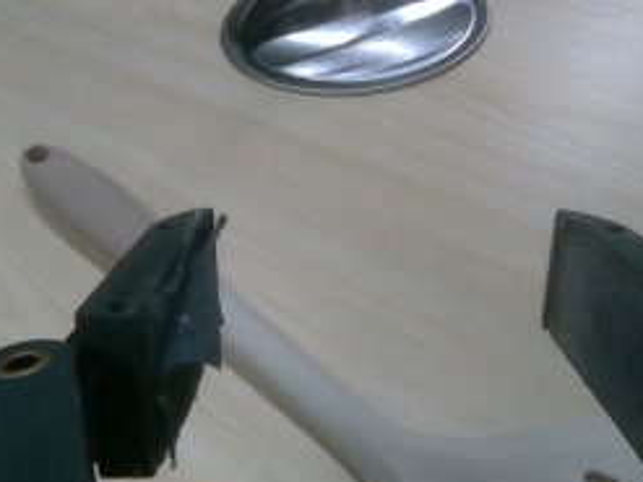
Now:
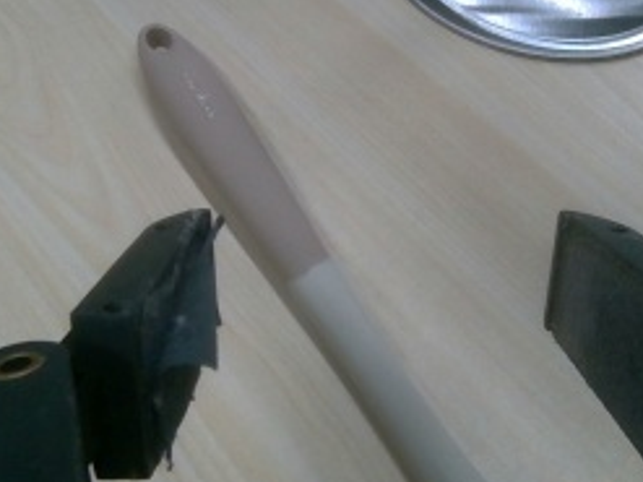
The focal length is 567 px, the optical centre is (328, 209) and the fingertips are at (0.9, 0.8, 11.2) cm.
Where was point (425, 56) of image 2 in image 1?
[276, 115]
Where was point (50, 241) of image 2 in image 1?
out of view
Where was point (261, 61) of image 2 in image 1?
[134, 152]
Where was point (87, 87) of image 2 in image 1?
out of view
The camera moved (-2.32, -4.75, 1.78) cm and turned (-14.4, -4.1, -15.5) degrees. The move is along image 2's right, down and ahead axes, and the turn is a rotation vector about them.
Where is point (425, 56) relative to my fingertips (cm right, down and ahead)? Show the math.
Same point in image 1: (276, 115)
Lens distortion: small
Corrected for the turn = (276, 115) rotated by (14.4, 4.1, 15.5) degrees = (363, -45)
Parallax in y = -45 - 56 = -101 px
Pixels from centre = -45 - 209 = -254 px
Depth = (focal length × move down - pixels from centre × move ahead) / parallax = (567 × (-4.75) - (-254) × 1.78) / (-101) = (-2693.25 - (-452.12)) / (-101) = -2241.13 / (-101) = 22.2 cm
Right of the camera = (x - centre x) × depth / focal length = (425 - 328) × 22.2 / 567 = 3.8 cm
Down from the camera = (y - centre y) × depth / focal length = (56 - 209) × 22.2 / 567 = -6.0 cm
Offset = (right, down, depth) - fingertips = (3.8, -6.0, 22.2) - (0.9, 0.8, 11.2) = (2.9, -6.8, 11.0) cm
Between the fingers? no
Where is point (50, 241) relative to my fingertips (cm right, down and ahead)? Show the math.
Same point in image 1: out of view, so can't triangulate
Estimated depth ≈ 18.4 cm
Right of the camera = (x - centre x) × depth / focal length = (50 - 328) × 18.4 / 567 = -9.0 cm
Down from the camera = (y - centre y) × depth / focal length = (241 - 209) × 18.4 / 567 = 1.0 cm
Offset = (right, down, depth) - fingertips = (-9.0, 1.0, 18.4) - (0.9, 0.8, 11.2) = (-9.9, 0.2, 7.2) cm
Between the fingers? no
